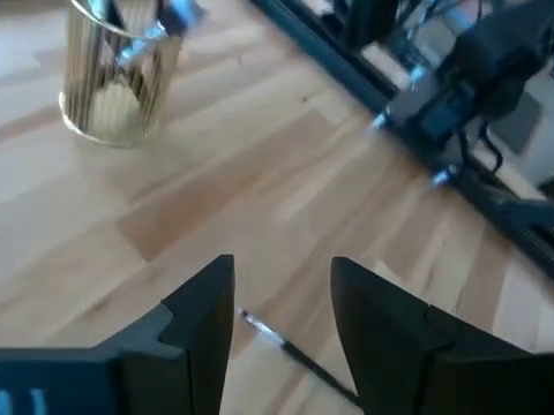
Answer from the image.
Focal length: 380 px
Estimate how far from the lens the spot at [167, 54] is.
Options: 6.5 inches | 22.4 inches | 9.9 inches | 14.9 inches
9.9 inches

Is the spot at [525, 299] more distant from the camera than 9 inches?
Options: Yes | No
Yes

please estimate depth for the spot at [285, 156]
Options: 28.0 inches | 8.2 inches | 15.1 inches
15.1 inches

